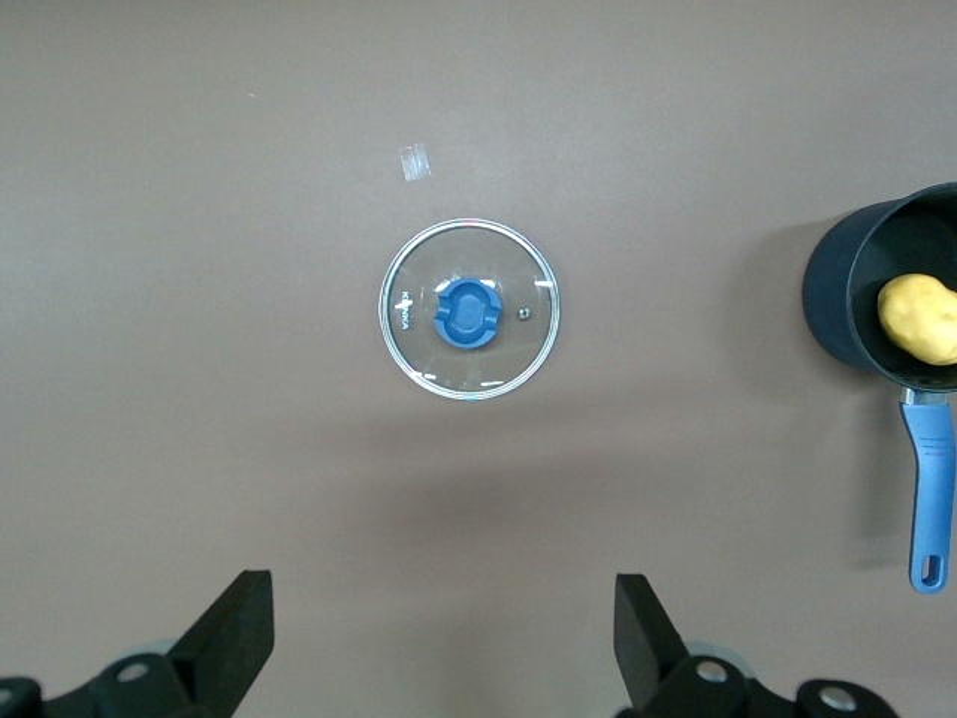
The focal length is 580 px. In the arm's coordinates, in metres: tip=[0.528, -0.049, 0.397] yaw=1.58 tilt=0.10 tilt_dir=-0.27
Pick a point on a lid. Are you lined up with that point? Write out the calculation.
Lid: pixel (471, 310)
Spot straight below the gripper: (483, 354)
Gap right in the image: about -0.009 m
Gap up in the image: about 0.046 m
Image right, in the arm's axes = (cos(yaw), sin(yaw)) = (cos(1.58), sin(1.58)) = (-0.009, 1.000)
Image up, in the arm's axes = (-sin(yaw), cos(yaw)) = (-1.000, -0.009)
Move = gap right * image right + gap up * image up = -0.009 * (-0.009, 1.000) + 0.046 * (-1.000, -0.009) = (-0.046, -0.009) m
Goal = tip + move = (0.528, -0.049) + (-0.046, -0.009) = (0.482, -0.058) m
Length of the move = sqrt((-0.046)^2 + (-0.009)^2) = 0.047 m
Lined up (within 0.02 m)? 0.047 >= 0.02, so no
